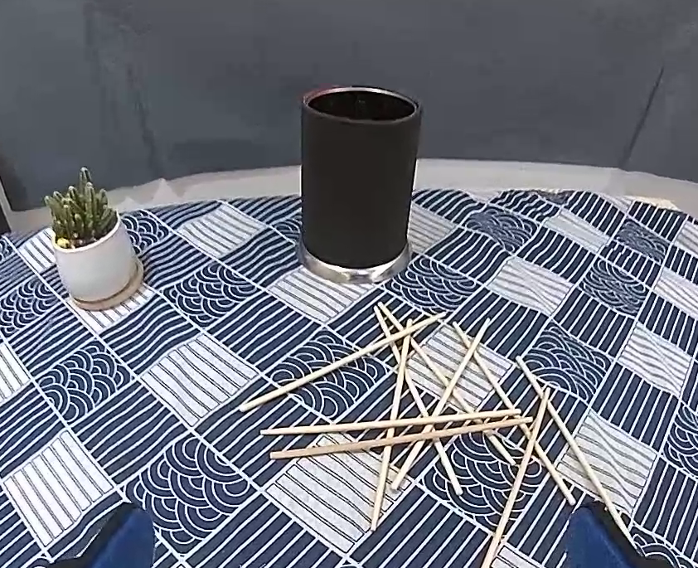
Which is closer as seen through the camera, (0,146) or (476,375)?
(476,375)

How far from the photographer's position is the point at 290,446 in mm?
353

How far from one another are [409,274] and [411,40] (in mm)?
300

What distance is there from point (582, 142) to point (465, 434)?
21.16 inches

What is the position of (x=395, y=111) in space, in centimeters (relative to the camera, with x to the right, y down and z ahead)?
(4.3, -16.7, 47.1)

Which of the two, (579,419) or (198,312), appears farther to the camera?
(198,312)

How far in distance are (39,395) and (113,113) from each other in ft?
1.202

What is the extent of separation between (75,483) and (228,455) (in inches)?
4.77

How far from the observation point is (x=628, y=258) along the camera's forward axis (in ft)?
1.769

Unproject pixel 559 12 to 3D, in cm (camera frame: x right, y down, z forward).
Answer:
(26.7, -36.6, 56.1)

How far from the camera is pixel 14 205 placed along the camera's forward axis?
612 mm

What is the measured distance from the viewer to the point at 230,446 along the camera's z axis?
35.0 cm

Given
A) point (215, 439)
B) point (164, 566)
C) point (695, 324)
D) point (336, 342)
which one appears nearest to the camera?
point (164, 566)

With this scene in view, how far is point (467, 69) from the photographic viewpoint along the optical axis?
608 millimetres

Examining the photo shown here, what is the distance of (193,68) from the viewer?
0.555 m

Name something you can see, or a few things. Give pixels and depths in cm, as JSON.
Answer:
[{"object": "black holder", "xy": [360, 180], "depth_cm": 43.5}, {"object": "small potted cactus", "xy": [89, 240], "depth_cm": 43.0}]

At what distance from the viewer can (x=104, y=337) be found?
0.429 meters

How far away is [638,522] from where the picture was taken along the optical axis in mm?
303
